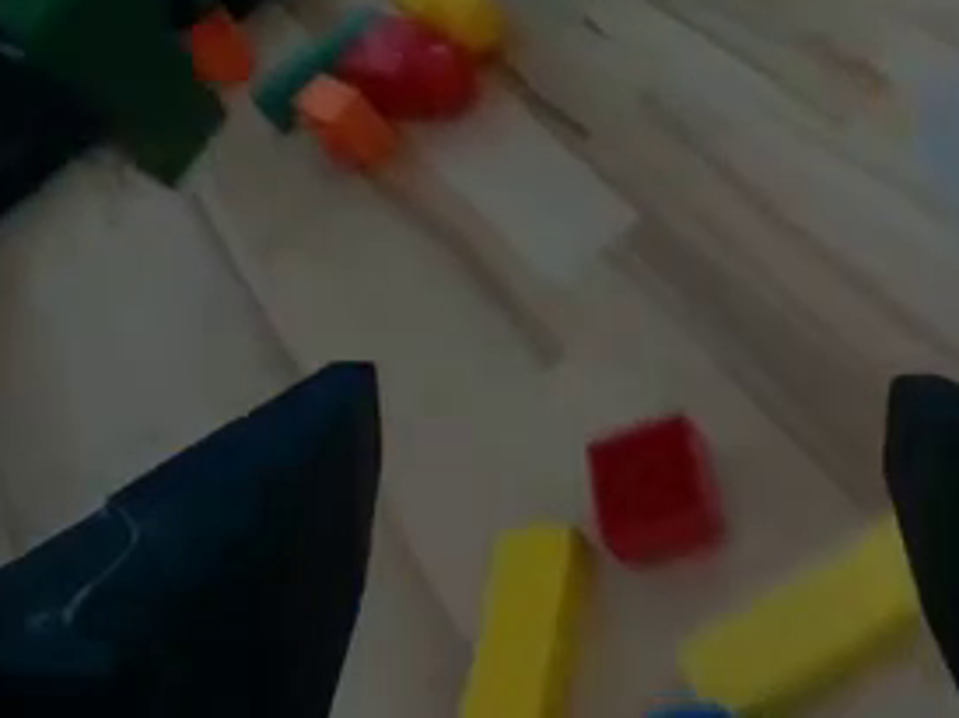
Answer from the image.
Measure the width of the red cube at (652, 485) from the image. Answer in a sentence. The width across the red cube at (652, 485) works out to 1.4 in.
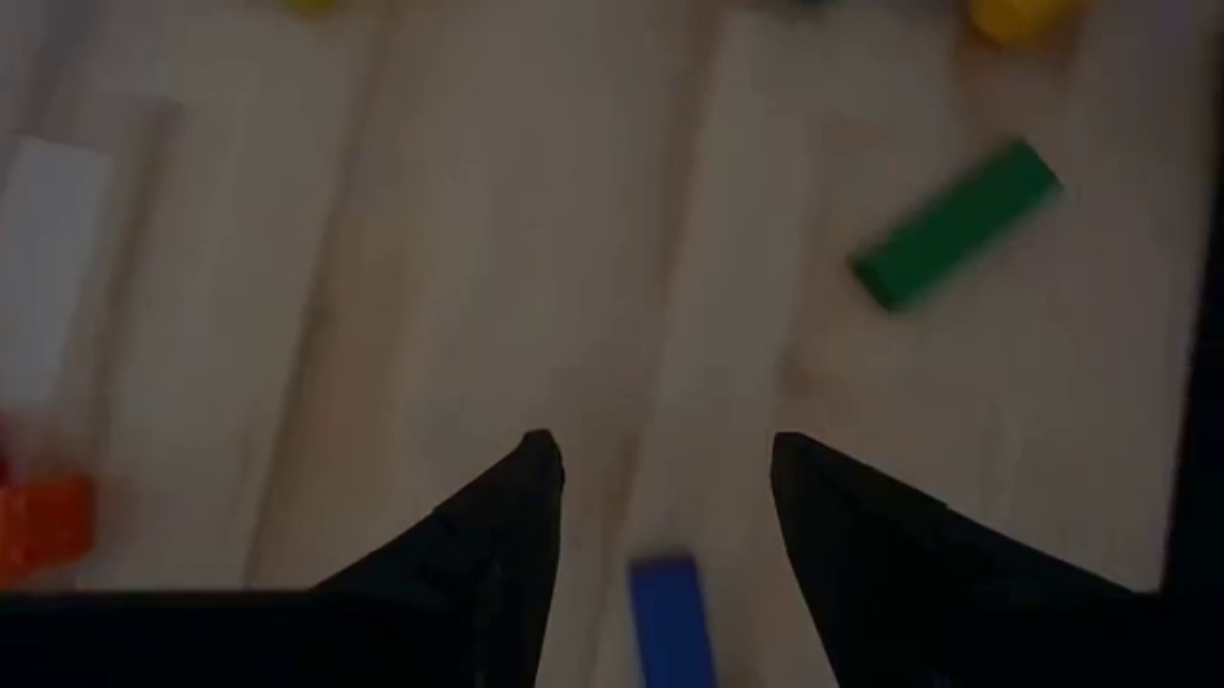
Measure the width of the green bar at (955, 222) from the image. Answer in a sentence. The width across the green bar at (955, 222) works out to 1.1 in.
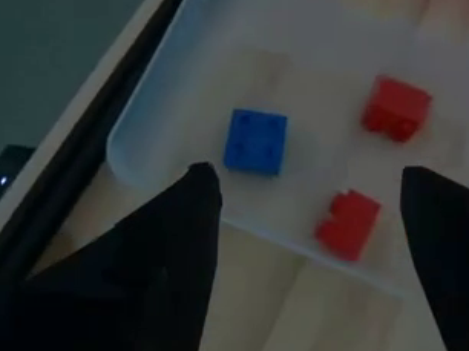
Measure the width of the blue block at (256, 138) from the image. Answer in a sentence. The width across the blue block at (256, 138) works out to 1.3 in.
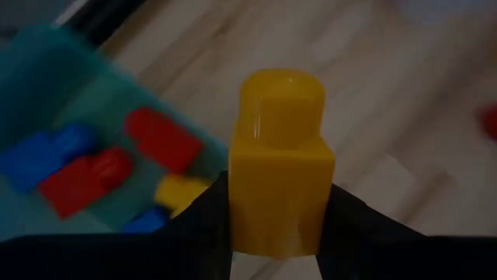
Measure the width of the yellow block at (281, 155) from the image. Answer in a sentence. The width across the yellow block at (281, 155) works out to 1.3 in.
